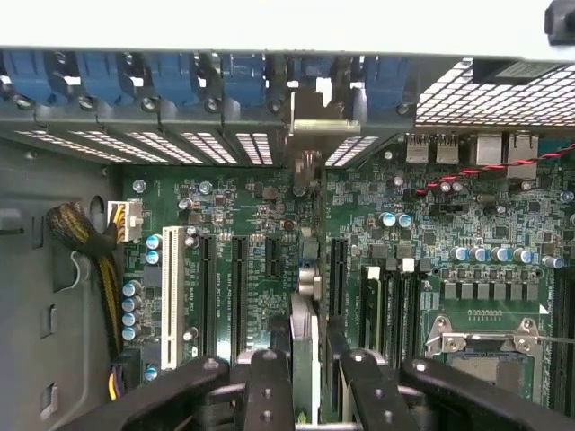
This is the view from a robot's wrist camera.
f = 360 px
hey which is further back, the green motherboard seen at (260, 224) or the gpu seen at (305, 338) green motherboard
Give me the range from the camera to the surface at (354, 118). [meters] 0.115
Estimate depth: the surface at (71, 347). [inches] 7.2
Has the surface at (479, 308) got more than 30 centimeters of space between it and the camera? No.
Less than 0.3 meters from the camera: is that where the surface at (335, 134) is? Yes.
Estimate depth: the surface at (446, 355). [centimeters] 22.3
